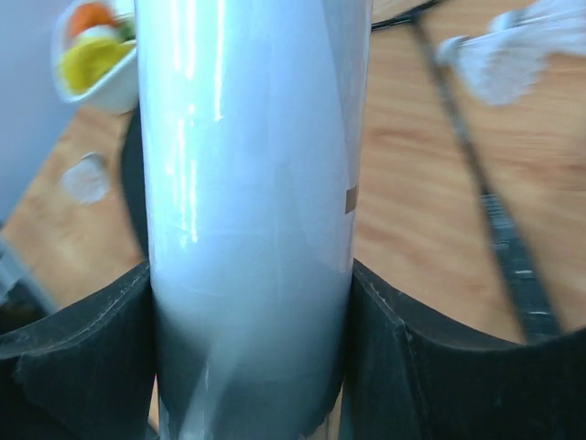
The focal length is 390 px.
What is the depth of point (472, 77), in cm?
33.1
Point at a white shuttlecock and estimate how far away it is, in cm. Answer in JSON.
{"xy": [574, 23], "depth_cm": 31.8}
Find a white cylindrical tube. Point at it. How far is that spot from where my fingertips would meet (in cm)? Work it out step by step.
Where the fingertips would meet: pixel (235, 265), depth ≈ 14.9 cm
White cylindrical tube: pixel (254, 64), depth ≈ 7.8 cm
Forward = object depth - fingertip depth = 7.8 - 14.9 = -7.1 cm
Right of the fingertips ≈ 0.6 cm
Down from the fingertips ≈ -4.8 cm
Straight-line distance = sqrt(forward^2 + right^2 + down^2) = sqrt((-7.1)^2 + 0.6^2 + (-4.8)^2) = 8.6 cm
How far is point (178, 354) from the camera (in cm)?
10.1
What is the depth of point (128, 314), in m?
0.100
